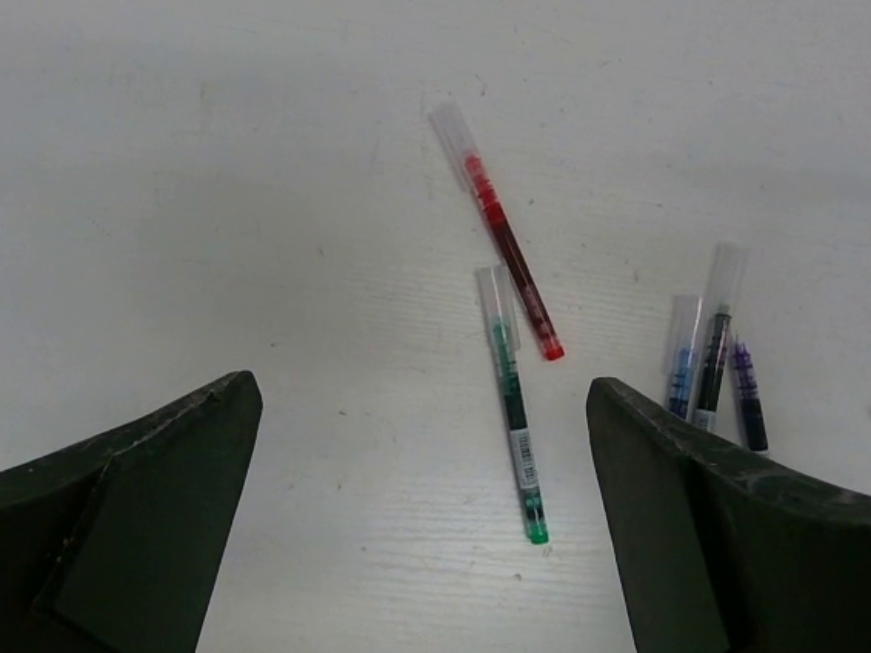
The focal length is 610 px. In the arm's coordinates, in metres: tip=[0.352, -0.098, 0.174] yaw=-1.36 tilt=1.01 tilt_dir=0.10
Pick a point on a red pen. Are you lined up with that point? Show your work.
Red pen: at (459, 145)
Where the gripper would land, going straight down: (381, 390)
Error right in the image ≈ 0.037 m
Error up in the image ≈ 0.125 m
Image right, in the arm's axes = (cos(yaw), sin(yaw)) = (cos(-1.36), sin(-1.36)) = (0.209, -0.978)
Image up, in the arm's axes = (-sin(yaw), cos(yaw)) = (0.978, 0.209)
Move = error right * image right + error up * image up = 0.037 * (0.209, -0.978) + 0.125 * (0.978, 0.209) = (0.130, -0.010) m
Target = tip + move = (0.352, -0.098) + (0.130, -0.010) = (0.482, -0.108) m
Length of the move = sqrt(0.130^2 + (-0.010)^2) = 0.130 m
Lined up (within 0.02 m)? 0.130 >= 0.02, so no
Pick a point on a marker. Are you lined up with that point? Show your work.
Marker: at (493, 277)
Where the gripper would land, going straight down: (381, 390)
Error right in the image ≈ 0.055 m
Error up in the image ≈ 0.057 m
Image right, in the arm's axes = (cos(yaw), sin(yaw)) = (cos(-1.36), sin(-1.36)) = (0.209, -0.978)
Image up, in the arm's axes = (-sin(yaw), cos(yaw)) = (0.978, 0.209)
Move = error right * image right + error up * image up = 0.055 * (0.209, -0.978) + 0.057 * (0.978, 0.209) = (0.067, -0.042) m
Target = tip + move = (0.352, -0.098) + (0.067, -0.042) = (0.419, -0.140) m
Length of the move = sqrt(0.067^2 + (-0.042)^2) = 0.079 m
Lined up (within 0.02 m)? 0.079 >= 0.02, so no
